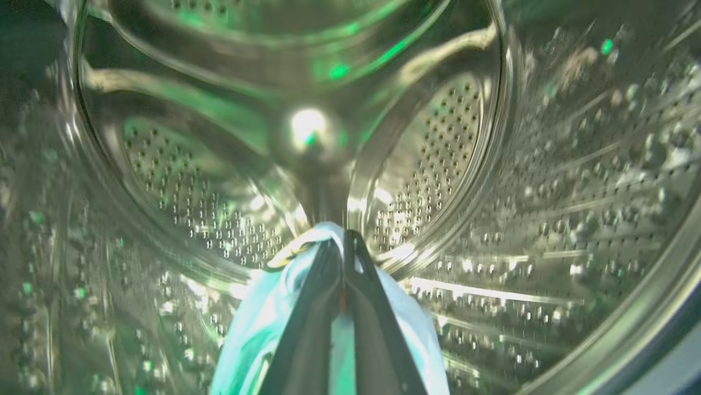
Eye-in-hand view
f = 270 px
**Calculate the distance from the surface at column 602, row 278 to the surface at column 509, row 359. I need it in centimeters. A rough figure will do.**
11

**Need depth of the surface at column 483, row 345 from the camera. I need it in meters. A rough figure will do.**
0.28

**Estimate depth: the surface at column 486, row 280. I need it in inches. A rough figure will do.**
12

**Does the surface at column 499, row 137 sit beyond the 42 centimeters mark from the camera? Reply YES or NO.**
NO.

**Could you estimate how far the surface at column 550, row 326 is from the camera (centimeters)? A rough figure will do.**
24

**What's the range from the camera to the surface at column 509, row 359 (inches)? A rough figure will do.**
10

